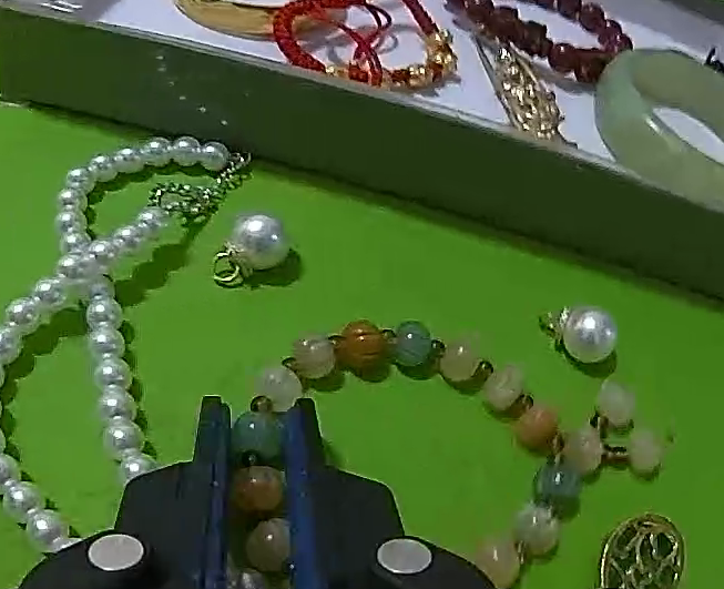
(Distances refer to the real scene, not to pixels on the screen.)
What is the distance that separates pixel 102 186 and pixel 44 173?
0.017 metres

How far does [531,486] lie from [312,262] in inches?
2.86

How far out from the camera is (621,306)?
6.91 inches

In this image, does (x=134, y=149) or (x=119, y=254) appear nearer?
(x=119, y=254)

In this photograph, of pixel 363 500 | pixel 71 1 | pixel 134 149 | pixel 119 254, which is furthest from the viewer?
pixel 71 1

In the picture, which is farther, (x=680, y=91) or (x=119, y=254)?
(x=680, y=91)

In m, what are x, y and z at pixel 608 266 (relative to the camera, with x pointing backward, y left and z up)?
(-0.184, -0.069, 0.007)

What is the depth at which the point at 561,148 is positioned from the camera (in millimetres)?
160

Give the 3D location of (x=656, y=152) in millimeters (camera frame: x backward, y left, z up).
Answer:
(-199, -94, 43)

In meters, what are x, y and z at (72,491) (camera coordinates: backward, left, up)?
(-0.116, 0.053, -0.038)

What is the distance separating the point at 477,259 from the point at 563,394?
42 mm

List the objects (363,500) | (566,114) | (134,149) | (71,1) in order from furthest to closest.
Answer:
1. (566,114)
2. (71,1)
3. (134,149)
4. (363,500)

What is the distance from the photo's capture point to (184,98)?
0.167 meters

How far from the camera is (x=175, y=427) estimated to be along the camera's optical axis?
0.130 m

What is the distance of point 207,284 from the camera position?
152mm

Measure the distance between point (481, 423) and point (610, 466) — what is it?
0.033 meters

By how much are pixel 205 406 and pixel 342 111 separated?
0.081 meters

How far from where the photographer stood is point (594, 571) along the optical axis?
12.9cm

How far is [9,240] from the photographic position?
0.148 m

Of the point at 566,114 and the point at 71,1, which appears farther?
the point at 566,114

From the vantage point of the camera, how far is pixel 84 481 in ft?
0.386

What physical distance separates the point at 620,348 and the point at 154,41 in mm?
140

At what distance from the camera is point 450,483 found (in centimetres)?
13.5
